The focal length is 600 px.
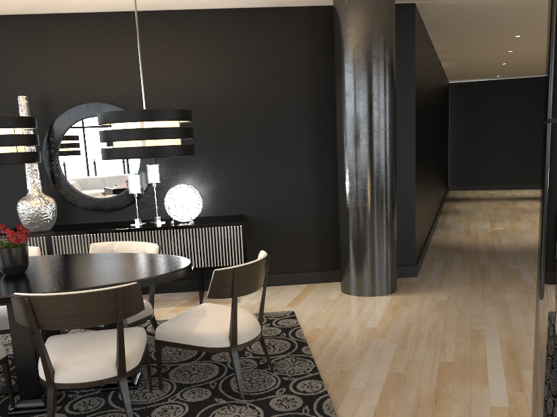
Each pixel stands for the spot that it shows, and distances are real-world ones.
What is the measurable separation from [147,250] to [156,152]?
3.74ft

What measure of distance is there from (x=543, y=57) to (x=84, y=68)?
8.53 meters

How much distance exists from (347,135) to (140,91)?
6.71 ft

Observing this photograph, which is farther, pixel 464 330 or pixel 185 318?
pixel 464 330

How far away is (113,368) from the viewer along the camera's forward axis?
3.03 metres

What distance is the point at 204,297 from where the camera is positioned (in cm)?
584

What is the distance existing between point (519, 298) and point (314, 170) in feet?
7.54

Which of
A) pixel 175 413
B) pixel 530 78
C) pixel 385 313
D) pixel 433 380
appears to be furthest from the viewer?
pixel 530 78

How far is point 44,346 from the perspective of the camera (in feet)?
9.64

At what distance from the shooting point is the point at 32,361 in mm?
3335

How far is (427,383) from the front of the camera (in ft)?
11.5

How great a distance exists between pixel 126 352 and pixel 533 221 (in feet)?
27.3

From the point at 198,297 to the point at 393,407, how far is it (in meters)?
2.99

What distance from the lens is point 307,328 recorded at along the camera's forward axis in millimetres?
4686

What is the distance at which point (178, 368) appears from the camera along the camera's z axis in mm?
3904

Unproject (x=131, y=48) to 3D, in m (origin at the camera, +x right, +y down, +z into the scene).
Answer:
(-1.39, -1.50, 5.83)

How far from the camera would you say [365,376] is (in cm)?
366

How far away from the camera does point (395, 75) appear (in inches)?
217

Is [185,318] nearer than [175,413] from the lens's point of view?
No

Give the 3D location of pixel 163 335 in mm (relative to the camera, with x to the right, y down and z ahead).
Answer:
(-684, 757, 3499)

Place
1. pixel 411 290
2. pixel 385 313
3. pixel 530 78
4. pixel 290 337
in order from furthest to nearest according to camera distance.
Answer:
pixel 530 78 > pixel 411 290 > pixel 385 313 > pixel 290 337

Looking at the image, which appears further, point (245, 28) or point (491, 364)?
point (245, 28)

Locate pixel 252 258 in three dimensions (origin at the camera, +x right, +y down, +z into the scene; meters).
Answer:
(-0.26, 0.52, 6.13)
